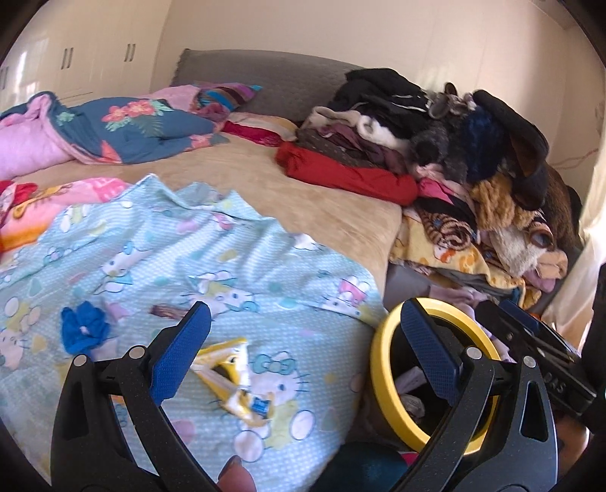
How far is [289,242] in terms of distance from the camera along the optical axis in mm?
415

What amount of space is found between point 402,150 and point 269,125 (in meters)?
0.77

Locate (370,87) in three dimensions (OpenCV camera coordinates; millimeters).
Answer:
(324, -733, 906)

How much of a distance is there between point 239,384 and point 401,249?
78.8cm

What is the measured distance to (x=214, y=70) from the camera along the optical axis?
4.638 ft

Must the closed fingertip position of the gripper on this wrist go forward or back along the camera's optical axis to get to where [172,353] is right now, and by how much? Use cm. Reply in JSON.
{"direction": "back", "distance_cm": 6.1}

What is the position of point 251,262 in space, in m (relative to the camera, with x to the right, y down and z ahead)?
(-0.080, 0.034, 0.358)

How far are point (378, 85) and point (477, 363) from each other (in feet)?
3.92

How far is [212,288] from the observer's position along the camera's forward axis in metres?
0.30

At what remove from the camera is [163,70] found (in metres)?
1.78

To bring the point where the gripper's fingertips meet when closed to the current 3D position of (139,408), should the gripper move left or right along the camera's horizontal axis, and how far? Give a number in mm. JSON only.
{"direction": "left", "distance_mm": 44}

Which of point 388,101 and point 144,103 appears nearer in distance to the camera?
point 144,103

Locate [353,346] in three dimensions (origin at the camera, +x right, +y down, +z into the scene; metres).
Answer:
(0.069, 0.142, 0.286)

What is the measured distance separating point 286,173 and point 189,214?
45.7cm

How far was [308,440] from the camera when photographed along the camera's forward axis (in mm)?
174

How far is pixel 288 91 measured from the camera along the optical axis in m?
1.31

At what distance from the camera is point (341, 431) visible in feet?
0.66

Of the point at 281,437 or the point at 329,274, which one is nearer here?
the point at 281,437

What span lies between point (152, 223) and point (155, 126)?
0.56 metres

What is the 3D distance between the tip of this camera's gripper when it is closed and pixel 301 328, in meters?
0.16

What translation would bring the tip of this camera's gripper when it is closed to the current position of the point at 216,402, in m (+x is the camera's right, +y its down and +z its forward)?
(-0.085, 0.126, 0.048)

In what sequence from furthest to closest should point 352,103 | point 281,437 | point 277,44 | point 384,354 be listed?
point 277,44
point 352,103
point 384,354
point 281,437

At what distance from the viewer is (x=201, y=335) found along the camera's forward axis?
96 mm

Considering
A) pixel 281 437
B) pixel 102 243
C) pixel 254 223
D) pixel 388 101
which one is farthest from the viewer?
pixel 388 101

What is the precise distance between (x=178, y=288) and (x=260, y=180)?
48.5 cm

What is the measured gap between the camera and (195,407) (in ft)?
0.55

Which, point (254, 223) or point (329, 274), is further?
point (254, 223)
